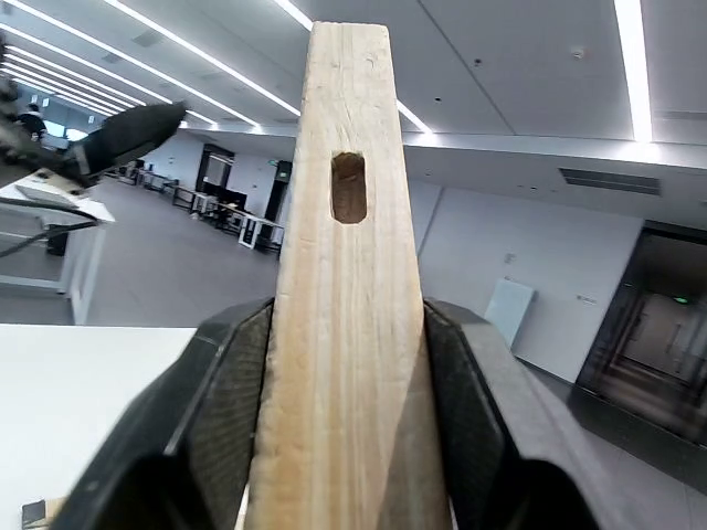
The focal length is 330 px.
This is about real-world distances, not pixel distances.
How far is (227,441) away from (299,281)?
0.132ft

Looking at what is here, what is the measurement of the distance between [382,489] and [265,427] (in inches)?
1.06

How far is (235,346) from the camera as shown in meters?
0.07

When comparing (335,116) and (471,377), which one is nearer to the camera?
(471,377)

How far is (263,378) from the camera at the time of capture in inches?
3.05

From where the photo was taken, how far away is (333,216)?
97mm

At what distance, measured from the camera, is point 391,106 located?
0.384ft

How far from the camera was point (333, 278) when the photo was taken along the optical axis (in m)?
0.09

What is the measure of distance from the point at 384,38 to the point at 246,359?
13.6 centimetres

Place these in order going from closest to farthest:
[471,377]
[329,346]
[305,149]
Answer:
[471,377] → [329,346] → [305,149]

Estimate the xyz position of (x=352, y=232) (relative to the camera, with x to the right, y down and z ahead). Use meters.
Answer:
(0.000, -0.015, 0.094)

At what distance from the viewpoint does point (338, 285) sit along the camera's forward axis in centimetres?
8.7

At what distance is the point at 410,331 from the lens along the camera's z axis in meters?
0.08

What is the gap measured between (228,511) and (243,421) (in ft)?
0.05

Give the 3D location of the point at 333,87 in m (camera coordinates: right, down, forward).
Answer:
(-0.007, -0.070, 0.120)

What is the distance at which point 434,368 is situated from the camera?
7.8 cm

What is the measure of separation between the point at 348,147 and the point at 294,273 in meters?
0.05

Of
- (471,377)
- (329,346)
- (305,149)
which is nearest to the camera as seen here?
(471,377)

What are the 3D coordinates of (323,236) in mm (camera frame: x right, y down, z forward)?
(-8, -13, 93)

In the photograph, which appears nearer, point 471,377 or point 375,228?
point 471,377

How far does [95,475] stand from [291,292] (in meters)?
0.05

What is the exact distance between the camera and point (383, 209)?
0.322 feet

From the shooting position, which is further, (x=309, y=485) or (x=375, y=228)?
(x=375, y=228)
